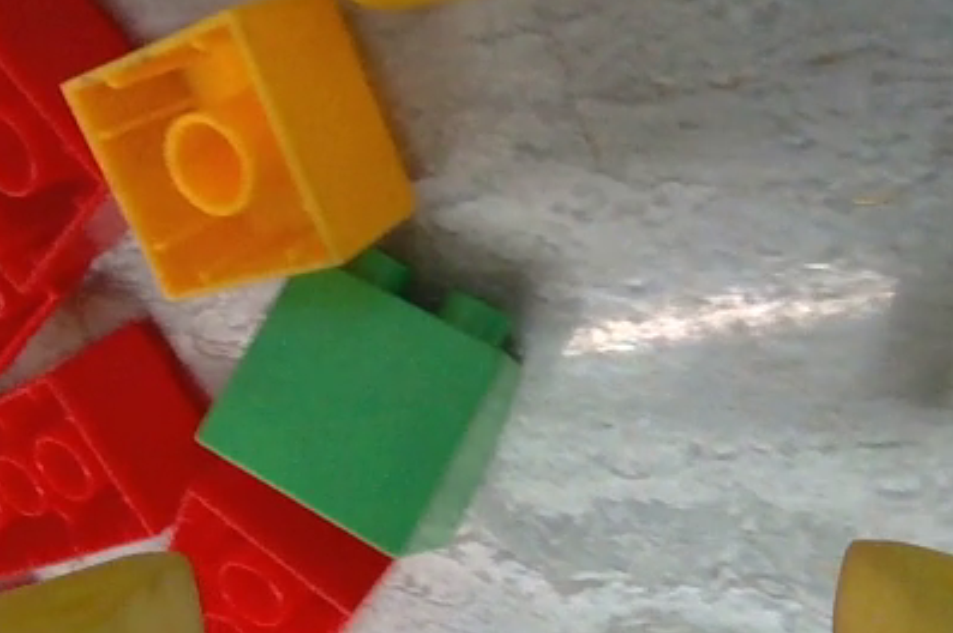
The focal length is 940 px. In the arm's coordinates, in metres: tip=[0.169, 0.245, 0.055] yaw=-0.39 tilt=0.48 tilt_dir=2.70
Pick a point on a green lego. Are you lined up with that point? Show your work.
Green lego: at (366, 401)
Spot straight below the gripper: (656, 390)
Gap right in the image ≈ -0.035 m
Gap up in the image ≈ 0.000 m
Image right, in the arm's axes = (cos(yaw), sin(yaw)) = (cos(-0.39), sin(-0.39)) = (0.925, -0.380)
Image up, in the arm's axes = (-sin(yaw), cos(yaw)) = (0.380, 0.925)
Move = gap right * image right + gap up * image up = -0.035 * (0.925, -0.380) + 0.000 * (0.380, 0.925) = (-0.032, 0.013) m
New position = tip + move = (0.169, 0.245) + (-0.032, 0.013) = (0.137, 0.258) m
Length of the move = sqrt((-0.032)^2 + 0.013^2) = 0.035 m
Lined up (within 0.02 m)? 0.035 >= 0.02, so no
